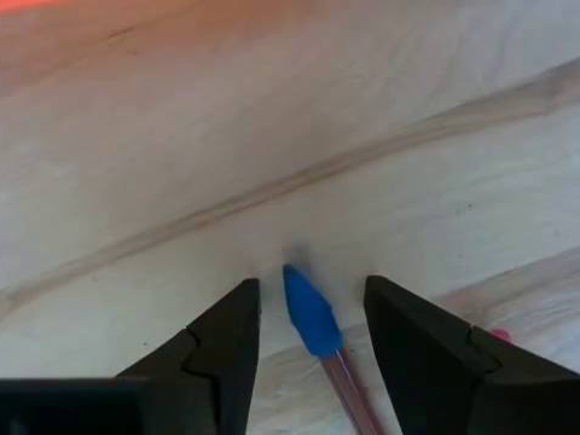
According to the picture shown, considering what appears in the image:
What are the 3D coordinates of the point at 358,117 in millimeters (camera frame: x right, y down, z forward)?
(16, -23, 93)

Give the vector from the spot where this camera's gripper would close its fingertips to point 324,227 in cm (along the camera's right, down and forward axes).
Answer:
(0.3, -1.7, -0.9)

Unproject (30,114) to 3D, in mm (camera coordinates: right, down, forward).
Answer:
(-65, -26, 94)

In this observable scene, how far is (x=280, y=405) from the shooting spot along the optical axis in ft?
0.364

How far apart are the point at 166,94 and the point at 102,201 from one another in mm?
32

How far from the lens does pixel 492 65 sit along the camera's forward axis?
0.088 meters

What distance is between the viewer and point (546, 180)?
9.5 cm

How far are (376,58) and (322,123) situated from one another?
0.019m

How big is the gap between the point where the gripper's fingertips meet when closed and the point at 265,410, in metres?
0.039

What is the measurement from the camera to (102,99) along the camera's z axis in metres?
0.093

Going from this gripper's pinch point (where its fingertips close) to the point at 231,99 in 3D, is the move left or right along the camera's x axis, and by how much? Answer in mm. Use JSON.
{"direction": "left", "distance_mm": 20}

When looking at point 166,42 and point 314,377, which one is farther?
point 314,377

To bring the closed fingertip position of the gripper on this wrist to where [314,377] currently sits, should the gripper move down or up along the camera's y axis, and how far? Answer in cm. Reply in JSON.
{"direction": "down", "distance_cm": 2.5}

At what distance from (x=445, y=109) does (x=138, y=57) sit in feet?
0.236

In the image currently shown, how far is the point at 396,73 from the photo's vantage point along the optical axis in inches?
3.53

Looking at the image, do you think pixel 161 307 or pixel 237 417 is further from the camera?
pixel 161 307

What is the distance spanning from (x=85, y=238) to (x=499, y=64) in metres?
0.110

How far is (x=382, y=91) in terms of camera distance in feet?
0.299

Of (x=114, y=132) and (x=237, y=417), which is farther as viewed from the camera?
(x=114, y=132)

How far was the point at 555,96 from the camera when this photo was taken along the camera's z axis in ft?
0.296

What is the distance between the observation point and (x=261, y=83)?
0.092 m

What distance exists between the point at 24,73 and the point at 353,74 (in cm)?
7.8

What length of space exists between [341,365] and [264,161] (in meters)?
0.060

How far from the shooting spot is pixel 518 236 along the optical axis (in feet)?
0.323

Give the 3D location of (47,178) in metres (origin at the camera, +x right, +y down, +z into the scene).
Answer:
(-0.063, -0.010, 0.099)
